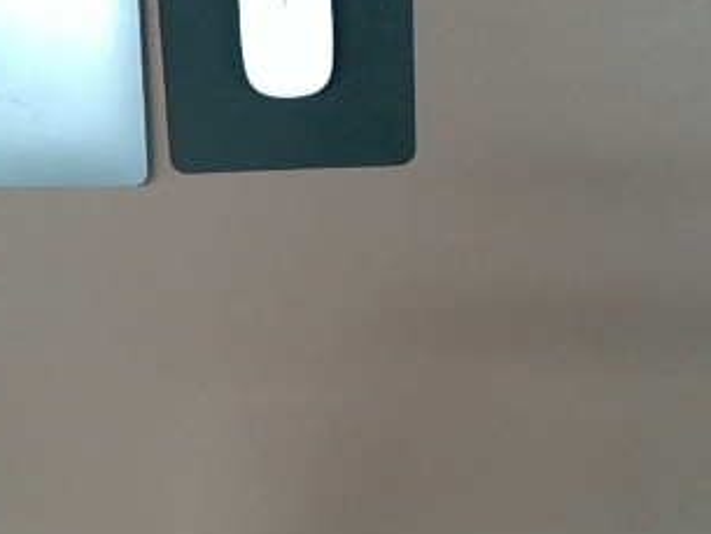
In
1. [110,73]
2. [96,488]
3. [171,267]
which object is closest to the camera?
[110,73]

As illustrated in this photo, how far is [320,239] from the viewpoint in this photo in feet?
2.010

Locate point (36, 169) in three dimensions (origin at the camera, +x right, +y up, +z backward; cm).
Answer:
(-21.2, 6.5, -59.0)

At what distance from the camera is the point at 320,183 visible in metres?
0.603

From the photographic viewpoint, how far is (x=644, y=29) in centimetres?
58.6

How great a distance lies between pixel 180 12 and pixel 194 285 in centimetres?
18.1

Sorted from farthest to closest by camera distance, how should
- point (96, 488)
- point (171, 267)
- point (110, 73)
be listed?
point (96, 488) > point (171, 267) > point (110, 73)

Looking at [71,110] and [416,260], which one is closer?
[71,110]

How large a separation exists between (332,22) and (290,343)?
0.219m

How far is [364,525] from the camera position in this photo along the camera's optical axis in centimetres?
66.6

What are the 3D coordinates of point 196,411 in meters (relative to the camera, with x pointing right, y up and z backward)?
(-0.113, -0.103, -0.641)

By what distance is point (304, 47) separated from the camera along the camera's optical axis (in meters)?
0.564

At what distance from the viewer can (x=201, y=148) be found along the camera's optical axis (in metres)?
0.595

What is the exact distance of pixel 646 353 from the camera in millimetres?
640

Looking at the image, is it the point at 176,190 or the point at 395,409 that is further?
the point at 395,409

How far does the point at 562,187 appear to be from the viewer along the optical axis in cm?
60.9

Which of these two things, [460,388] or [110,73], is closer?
[110,73]

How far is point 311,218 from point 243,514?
0.745 feet

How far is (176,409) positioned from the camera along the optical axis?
640 millimetres

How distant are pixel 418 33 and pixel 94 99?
0.214 metres

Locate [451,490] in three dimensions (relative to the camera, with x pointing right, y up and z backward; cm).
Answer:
(6.9, -16.2, -66.1)

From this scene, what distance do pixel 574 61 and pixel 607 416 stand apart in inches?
9.81

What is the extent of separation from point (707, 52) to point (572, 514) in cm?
33.6
